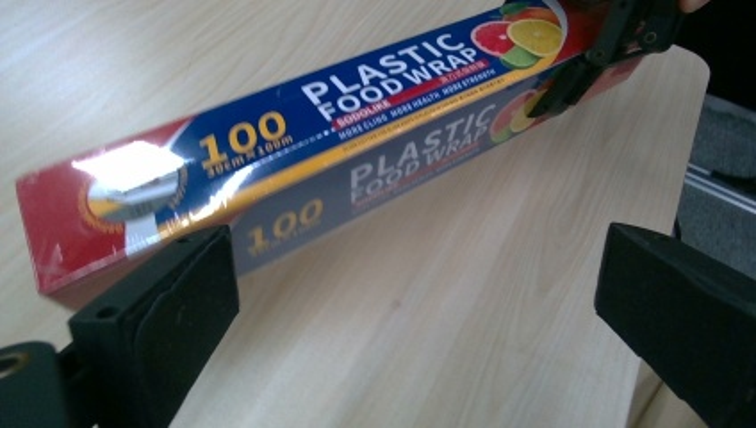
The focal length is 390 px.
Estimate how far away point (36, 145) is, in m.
0.270
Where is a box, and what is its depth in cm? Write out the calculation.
Location: (277, 164)
Endpoints: (33, 259), (547, 77)
Apparent size = √((547 - 33)² + (259 - 77)²) = 545 px
Physical size ≈ 23.3 cm
Depth = focal length × physical size / apparent size = 390 × 23.3 / 545 = 16.7 cm
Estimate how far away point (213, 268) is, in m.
0.081
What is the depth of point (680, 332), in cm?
7.1
